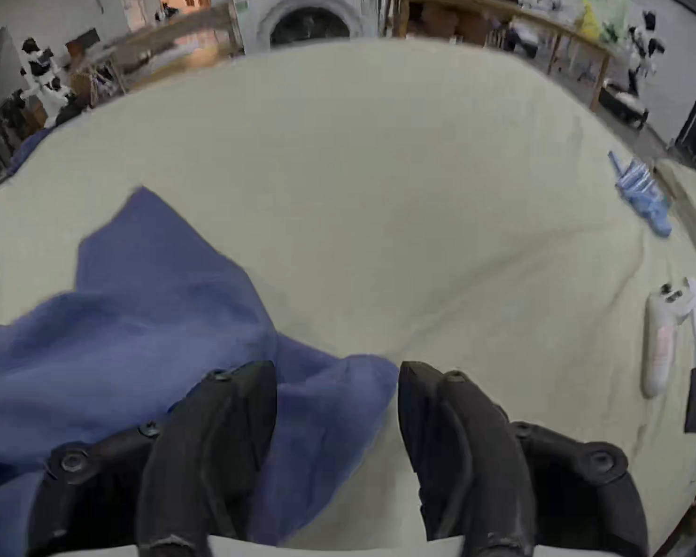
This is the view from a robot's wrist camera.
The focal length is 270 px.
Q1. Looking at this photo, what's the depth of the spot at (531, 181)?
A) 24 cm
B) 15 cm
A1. A

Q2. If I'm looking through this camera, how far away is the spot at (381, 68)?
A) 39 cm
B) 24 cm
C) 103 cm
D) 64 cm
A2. A

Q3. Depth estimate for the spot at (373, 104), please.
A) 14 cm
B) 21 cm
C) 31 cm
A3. C

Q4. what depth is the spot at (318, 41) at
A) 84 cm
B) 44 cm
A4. A

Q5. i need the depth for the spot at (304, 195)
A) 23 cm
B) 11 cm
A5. A

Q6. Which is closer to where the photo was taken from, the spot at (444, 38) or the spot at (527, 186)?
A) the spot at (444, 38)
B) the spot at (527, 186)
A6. B

